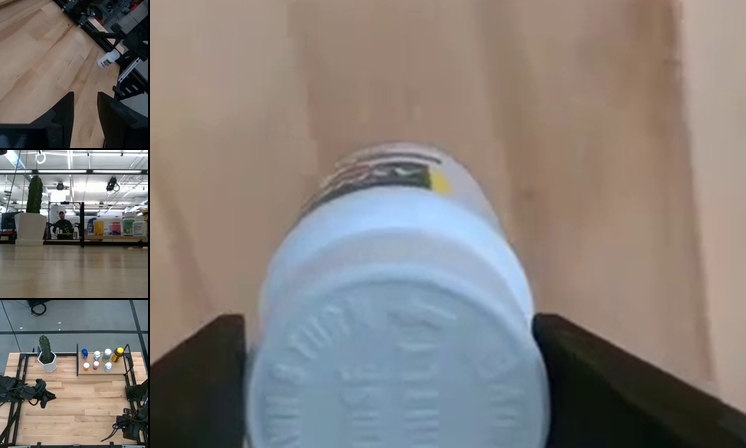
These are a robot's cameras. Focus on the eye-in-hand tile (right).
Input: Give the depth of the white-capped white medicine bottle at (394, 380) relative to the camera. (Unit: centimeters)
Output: 9.1 cm
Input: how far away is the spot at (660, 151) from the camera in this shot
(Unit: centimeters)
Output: 18.2 cm
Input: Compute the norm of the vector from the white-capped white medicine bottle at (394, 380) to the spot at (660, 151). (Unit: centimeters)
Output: 11.5 cm
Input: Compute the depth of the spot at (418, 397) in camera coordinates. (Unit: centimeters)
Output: 9.2 cm
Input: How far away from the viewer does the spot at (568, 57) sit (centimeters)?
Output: 17.5 cm
